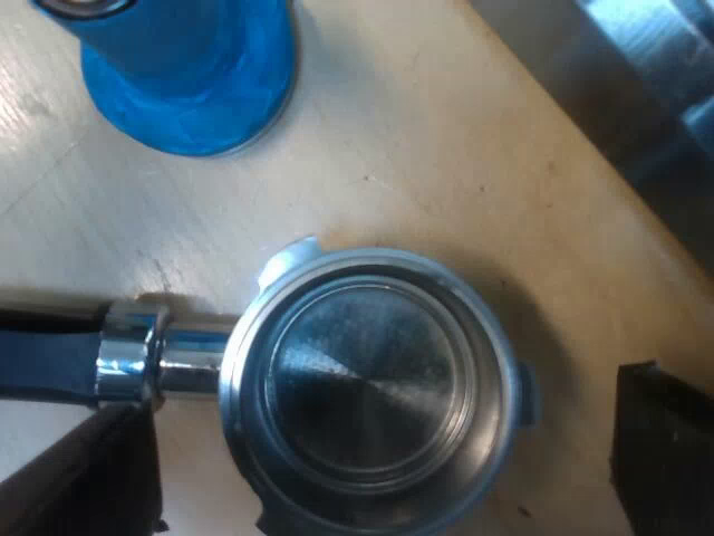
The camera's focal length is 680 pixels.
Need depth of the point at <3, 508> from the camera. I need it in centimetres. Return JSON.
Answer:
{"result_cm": 7.5}
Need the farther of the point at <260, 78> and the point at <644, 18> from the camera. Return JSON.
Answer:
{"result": "point at <260, 78>"}
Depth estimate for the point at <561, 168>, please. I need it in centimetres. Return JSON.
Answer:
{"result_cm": 17.3}
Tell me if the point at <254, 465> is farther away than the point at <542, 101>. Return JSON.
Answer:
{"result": false}
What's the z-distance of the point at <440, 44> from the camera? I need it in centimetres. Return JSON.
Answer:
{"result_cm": 17.2}
